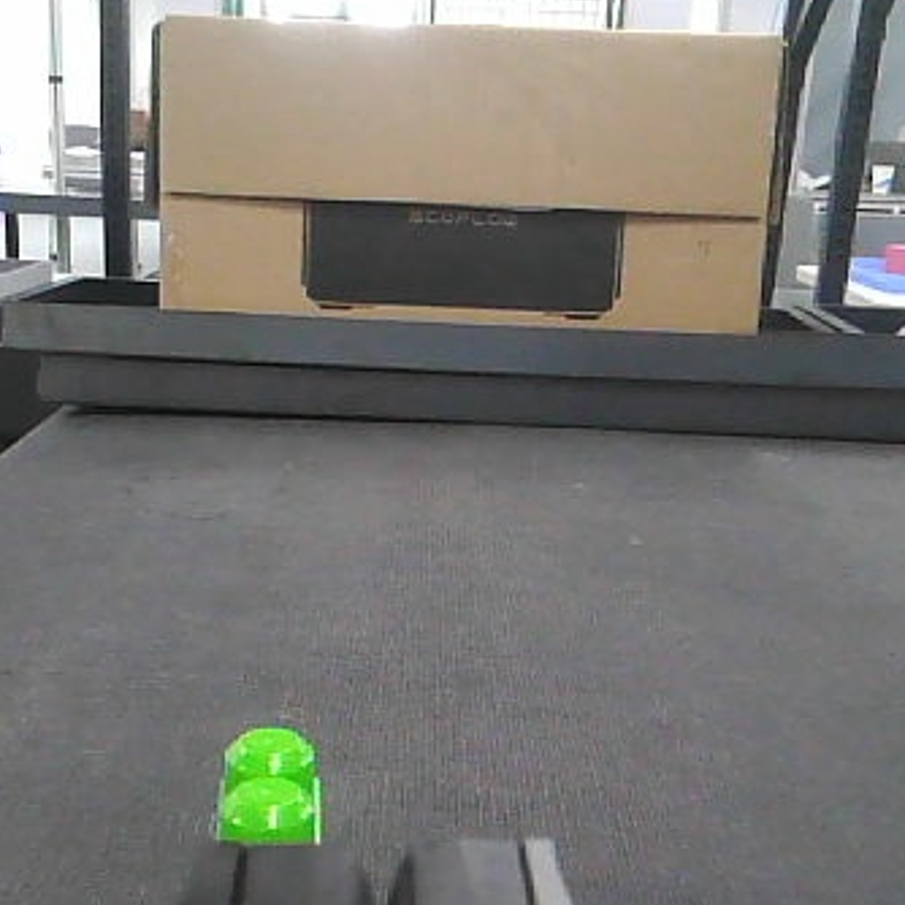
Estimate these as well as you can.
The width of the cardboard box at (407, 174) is twenty-two centimetres.
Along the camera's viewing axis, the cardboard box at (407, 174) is one hundred centimetres out.
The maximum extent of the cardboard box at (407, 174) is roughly forty-six centimetres.
